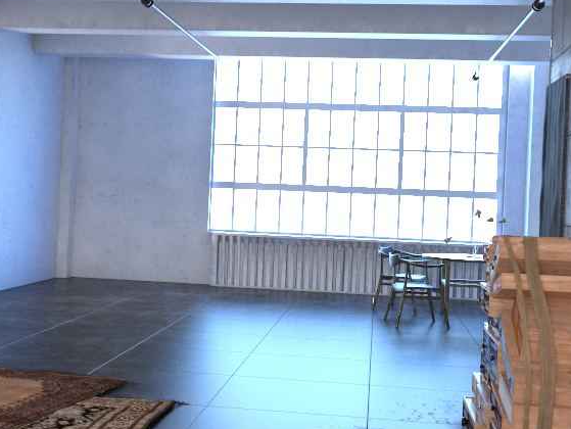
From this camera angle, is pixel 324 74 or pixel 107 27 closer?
pixel 107 27

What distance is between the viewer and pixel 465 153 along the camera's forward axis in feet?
47.1

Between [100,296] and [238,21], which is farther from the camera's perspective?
[100,296]

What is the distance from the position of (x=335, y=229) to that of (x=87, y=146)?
4320mm

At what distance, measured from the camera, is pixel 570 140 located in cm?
700

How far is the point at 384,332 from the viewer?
1018 centimetres

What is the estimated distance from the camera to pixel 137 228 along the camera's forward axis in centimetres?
1479

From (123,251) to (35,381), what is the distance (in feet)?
27.2

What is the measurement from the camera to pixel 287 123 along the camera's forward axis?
14.6 metres

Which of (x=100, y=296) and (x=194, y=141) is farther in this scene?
(x=194, y=141)

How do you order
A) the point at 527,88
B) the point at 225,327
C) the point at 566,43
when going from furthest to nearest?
the point at 527,88 > the point at 225,327 > the point at 566,43

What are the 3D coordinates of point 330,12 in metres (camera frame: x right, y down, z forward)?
(0.54, -2.43, 10.87)

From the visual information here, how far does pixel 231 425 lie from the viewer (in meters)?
5.75

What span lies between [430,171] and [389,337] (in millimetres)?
5158

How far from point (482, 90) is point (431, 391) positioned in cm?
818

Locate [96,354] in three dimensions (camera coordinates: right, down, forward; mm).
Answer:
(-1670, 1241, 7951)

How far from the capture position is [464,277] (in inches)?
554

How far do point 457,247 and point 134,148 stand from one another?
5.43 m

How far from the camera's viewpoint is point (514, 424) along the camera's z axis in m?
4.53

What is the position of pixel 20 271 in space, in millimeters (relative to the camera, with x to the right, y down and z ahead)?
(-3902, 837, 13199)

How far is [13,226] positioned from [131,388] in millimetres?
6862

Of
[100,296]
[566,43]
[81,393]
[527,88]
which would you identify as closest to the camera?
[81,393]

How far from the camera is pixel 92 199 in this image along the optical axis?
14.9 meters
